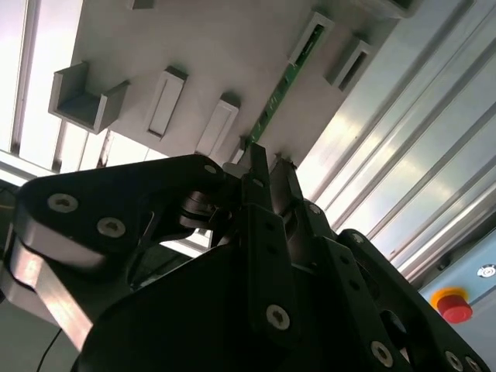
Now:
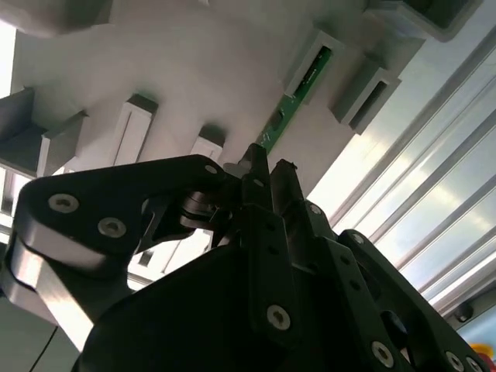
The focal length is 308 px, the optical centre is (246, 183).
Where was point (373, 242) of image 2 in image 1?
[364, 197]
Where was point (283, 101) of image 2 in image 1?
[287, 70]
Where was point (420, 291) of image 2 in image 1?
[406, 245]
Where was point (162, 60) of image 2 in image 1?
[192, 38]
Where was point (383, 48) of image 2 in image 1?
[365, 27]
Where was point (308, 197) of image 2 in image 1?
[307, 155]
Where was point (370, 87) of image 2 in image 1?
[354, 56]
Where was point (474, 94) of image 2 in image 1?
[441, 66]
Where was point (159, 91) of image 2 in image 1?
[188, 63]
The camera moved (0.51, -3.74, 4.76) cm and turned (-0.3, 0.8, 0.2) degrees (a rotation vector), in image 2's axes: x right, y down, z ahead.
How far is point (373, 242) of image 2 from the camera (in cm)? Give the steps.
In image 1: (364, 197)
Lens distortion: small
Without the rotation = (364, 197) rotated by (0.3, -0.8, -0.2) degrees = (359, 195)
Parallax in y = 195 - 242 = -47 px
Pixels from centre = 195 - 183 = 12 px
Depth = (focal length × move down - pixels from centre × move ahead) / parallax = (308 × (-3.74) - 12 × 4.76) / (-47) = (-1151.92 - 57.12) / (-47) = -1209.04 / (-47) = 25.7 cm
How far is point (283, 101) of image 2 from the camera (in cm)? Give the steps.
In image 1: (287, 70)
Lens distortion: small
Without the rotation = (287, 70) rotated by (0.3, -0.8, -0.2) degrees = (282, 68)
Parallax in y = 68 - 101 = -33 px
Pixels from centre = 68 - 183 = -115 px
Depth = (focal length × move down - pixels from centre × move ahead) / parallax = (308 × (-3.74) - (-115) × 4.76) / (-33) = (-1151.92 - (-547.4)) / (-33) = -604.52 / (-33) = 18.3 cm
